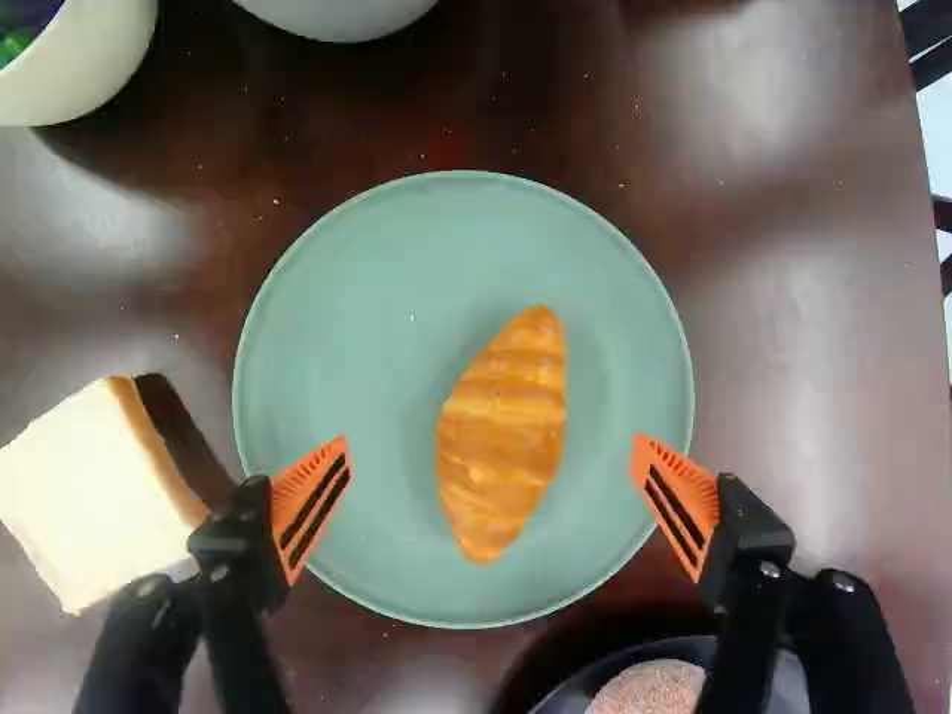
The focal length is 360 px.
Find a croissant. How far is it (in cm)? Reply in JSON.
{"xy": [500, 424], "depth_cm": 16.9}
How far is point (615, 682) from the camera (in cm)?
20.4
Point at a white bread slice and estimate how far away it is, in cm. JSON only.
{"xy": [100, 509], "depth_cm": 19.9}
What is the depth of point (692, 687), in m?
0.192
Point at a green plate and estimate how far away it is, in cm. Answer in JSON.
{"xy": [365, 326], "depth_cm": 20.4}
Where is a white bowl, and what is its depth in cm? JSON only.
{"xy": [332, 21], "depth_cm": 16.5}
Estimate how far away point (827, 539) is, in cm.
22.3
